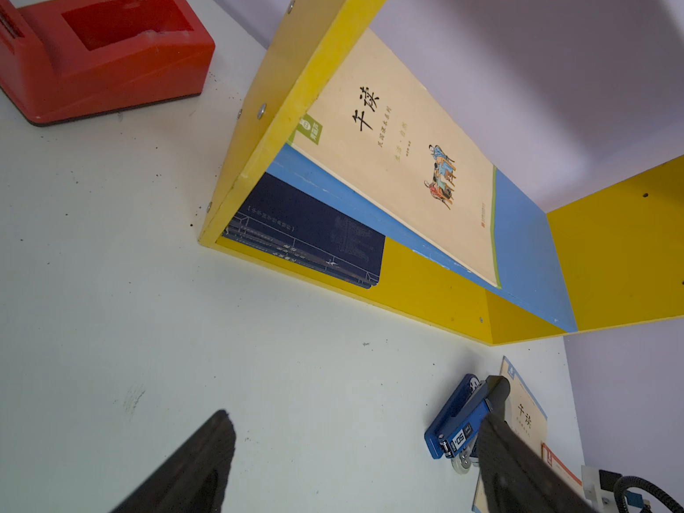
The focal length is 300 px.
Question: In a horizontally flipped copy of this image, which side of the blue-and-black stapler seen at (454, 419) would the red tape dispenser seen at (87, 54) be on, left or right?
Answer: right

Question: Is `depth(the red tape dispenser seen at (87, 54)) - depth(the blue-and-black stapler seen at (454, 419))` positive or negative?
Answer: negative

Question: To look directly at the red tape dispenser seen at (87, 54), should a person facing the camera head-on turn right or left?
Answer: right

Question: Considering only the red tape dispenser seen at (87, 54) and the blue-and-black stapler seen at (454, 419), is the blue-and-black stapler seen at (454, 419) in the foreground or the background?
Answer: the background

